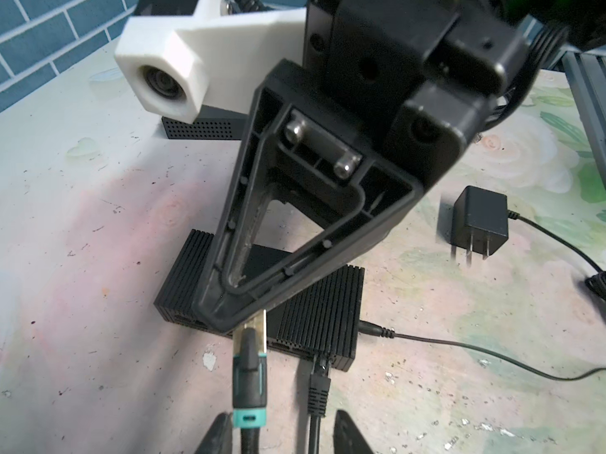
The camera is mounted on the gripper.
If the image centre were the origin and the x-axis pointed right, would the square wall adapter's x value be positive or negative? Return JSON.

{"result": "positive"}

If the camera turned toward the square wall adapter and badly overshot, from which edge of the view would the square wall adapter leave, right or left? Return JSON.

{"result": "left"}

